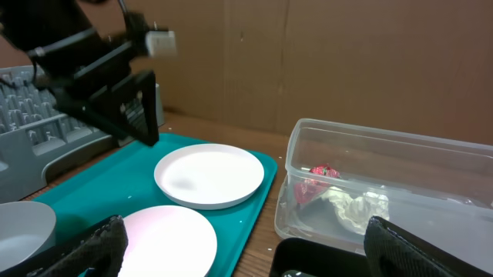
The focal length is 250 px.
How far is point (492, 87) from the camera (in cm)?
45.7
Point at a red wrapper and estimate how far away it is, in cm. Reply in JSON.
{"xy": [309, 188], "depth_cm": 30.2}
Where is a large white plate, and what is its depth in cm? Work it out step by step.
Pixel: (208, 174)
Edges: (155, 176), (263, 176)
Size in pixels = 263 − 155 = 108 px
Physical size ≈ 17.9 cm
Distance from the camera = focal length × physical size ÷ size in pixels = 250 × 17.9 ÷ 108 = 41.4 cm
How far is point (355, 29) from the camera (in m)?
0.498
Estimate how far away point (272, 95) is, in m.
0.612
